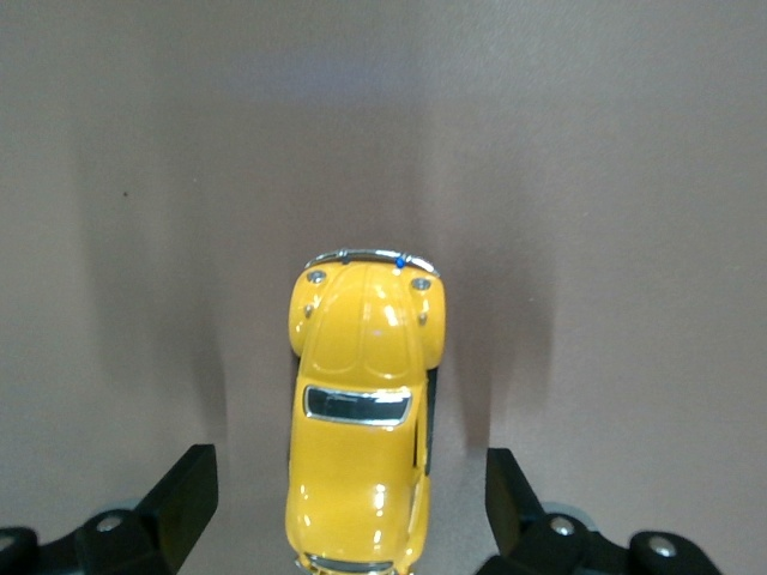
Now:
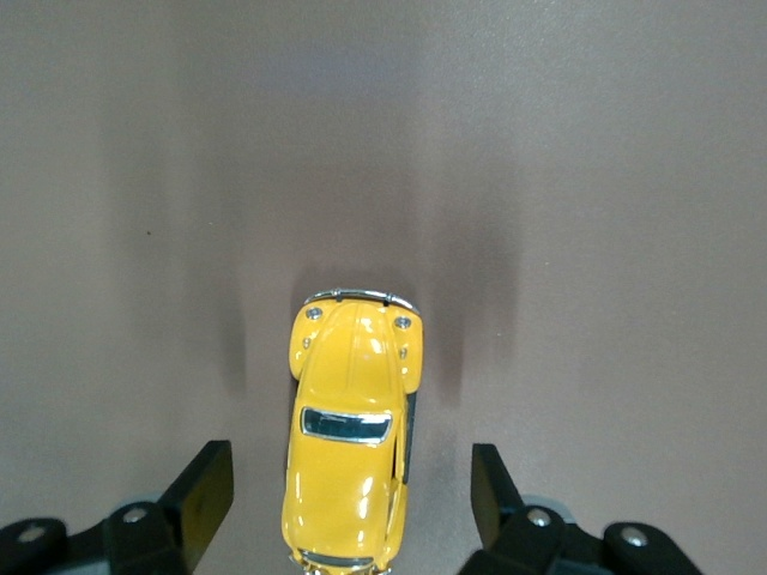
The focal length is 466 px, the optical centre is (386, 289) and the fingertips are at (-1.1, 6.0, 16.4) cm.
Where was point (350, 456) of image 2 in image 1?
[362, 441]
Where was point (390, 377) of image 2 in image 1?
[407, 349]
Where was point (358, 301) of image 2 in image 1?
[368, 263]
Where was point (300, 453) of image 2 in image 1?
[304, 439]
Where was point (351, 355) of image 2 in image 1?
[361, 324]
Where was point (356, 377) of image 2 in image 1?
[368, 350]
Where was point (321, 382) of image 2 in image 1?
[327, 357]
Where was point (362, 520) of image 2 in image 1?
[379, 518]
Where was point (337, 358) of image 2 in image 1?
[344, 328]
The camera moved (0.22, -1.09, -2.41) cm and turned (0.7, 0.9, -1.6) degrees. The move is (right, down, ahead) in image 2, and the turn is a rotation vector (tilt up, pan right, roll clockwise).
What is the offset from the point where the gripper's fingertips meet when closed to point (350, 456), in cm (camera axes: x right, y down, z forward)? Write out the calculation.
In image 1: (362, 441)
Lens distortion: small
With the camera's turn undone = (362, 441) rotated by (-0.7, -0.9, 1.6) degrees = (350, 447)
Shift in y = 447 − 456 = -9 px, too small to triangulate
Depth by eye ≈ 14.9 cm
Right of the camera = (x − centre x) × depth / focal length = (350 − 386) × 14.9 / 466 = -1.2 cm
Down from the camera = (y − centre y) × depth / focal length = (456 − 289) × 14.9 / 466 = 5.3 cm
Offset = (right, down, depth) − fingertips = (-1.2, 5.3, 14.9) − (-1.1, 6.0, 16.4) = (-0.1, -0.7, -1.5) cm
Between the fingers? yes
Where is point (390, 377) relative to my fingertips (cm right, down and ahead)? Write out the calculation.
In image 1: (407, 349)
Lens distortion: small
With the camera's turn undone = (407, 349) rotated by (-0.7, -0.9, 1.6) degrees = (398, 355)
Shift in y = 355 − 377 = -22 px
Pixels from centre = 355 − 289 = 66 px
Depth = (focal length × move down − pixels from centre × move ahead) / shift = (466 × (-1.09) − 66 × (-2.41)) / (-22) = (-507.94 − (-159.06)) / (-22) = -348.88 / (-22) = 15.9 cm
Right of the camera = (x − centre x) × depth / focal length = (390 − 386) × 15.9 / 466 = 0.1 cm
Down from the camera = (y − centre y) × depth / focal length = (377 − 289) × 15.9 / 466 = 3.0 cm
Offset = (right, down, depth) − fingertips = (0.1, 3.0, 15.9) − (-1.1, 6.0, 16.4) = (1.2, -3.0, -0.5) cm
Between the fingers? no
